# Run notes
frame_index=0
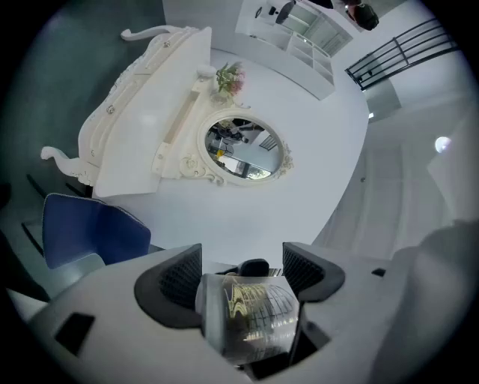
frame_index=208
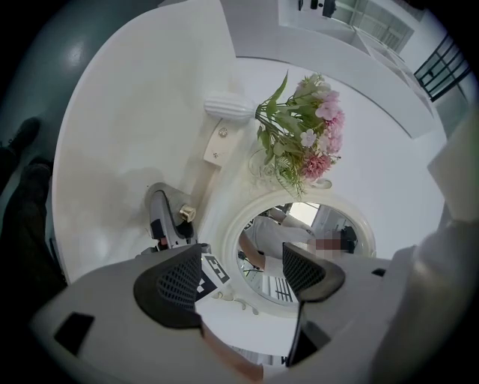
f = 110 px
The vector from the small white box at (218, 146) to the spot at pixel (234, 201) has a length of 7.4 in.
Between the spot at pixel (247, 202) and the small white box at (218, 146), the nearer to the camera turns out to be the small white box at (218, 146).
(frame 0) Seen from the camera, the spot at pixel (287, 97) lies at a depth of 32.2 in.
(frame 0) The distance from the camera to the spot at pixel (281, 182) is 31.3 in.
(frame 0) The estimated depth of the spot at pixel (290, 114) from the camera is 32.1 in.
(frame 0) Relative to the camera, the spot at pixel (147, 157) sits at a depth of 17.6 in.
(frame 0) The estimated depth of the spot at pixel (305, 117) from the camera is 33.8 in.
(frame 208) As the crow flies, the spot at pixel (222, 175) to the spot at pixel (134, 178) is 7.5 in.
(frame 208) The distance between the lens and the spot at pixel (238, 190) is 15.4 in.
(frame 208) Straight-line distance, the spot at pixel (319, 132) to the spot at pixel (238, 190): 11.5 in.
